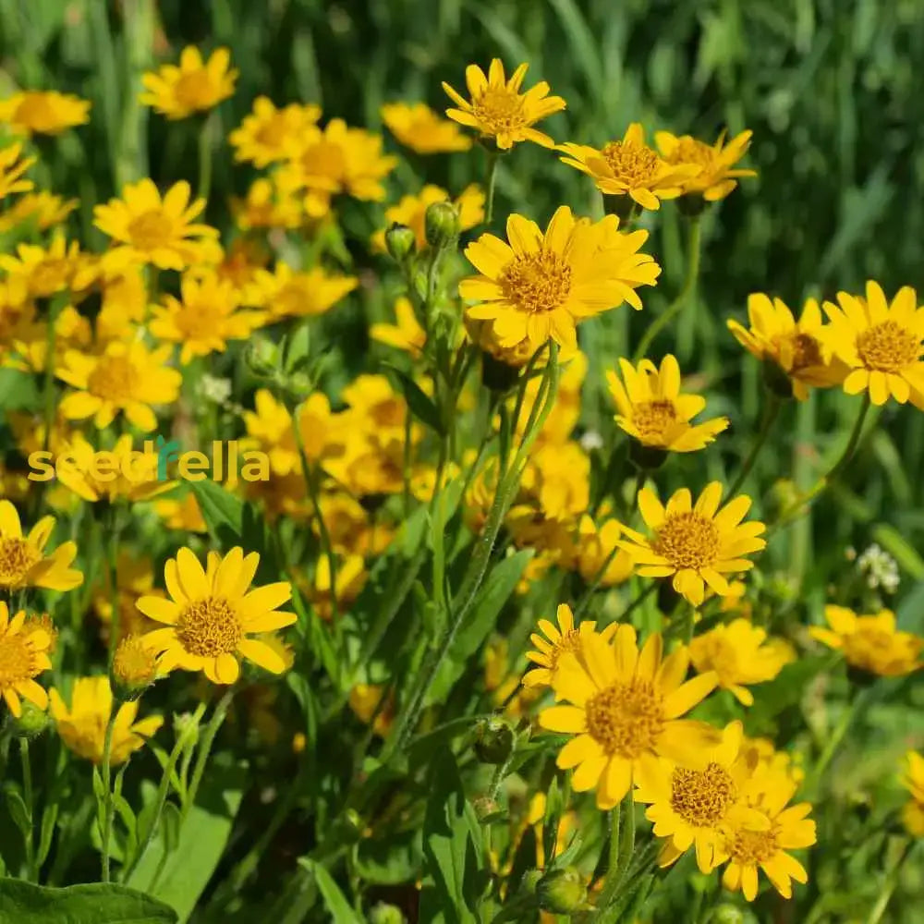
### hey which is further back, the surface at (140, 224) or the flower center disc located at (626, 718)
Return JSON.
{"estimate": "surface at (140, 224)"}

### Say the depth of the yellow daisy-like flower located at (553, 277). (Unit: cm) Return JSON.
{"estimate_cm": 45.6}

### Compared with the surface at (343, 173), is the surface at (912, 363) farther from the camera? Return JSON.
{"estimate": false}

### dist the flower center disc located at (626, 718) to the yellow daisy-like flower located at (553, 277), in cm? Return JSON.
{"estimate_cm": 11.1}

